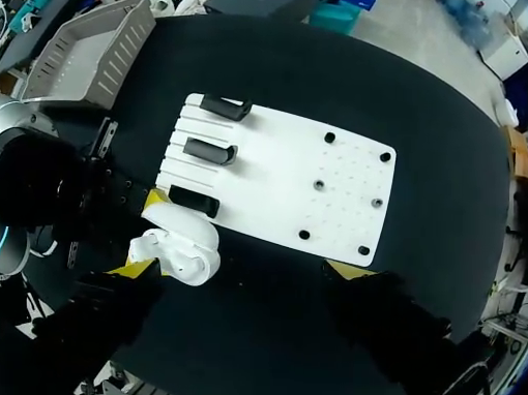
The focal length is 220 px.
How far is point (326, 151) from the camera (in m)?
0.25
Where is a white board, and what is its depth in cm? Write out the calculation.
Position in the image: (270, 193)
Endpoints: (259, 238), (295, 116)
Size in the image = √((295 − 259)² + (238 − 116)²) = 127 px
True size ≈ 15.8 cm
Distance from the camera = focal length × true size / size in the image = 220 × 15.8 / 127 = 27.4 cm
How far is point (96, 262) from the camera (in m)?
0.29
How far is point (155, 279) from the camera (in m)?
0.10
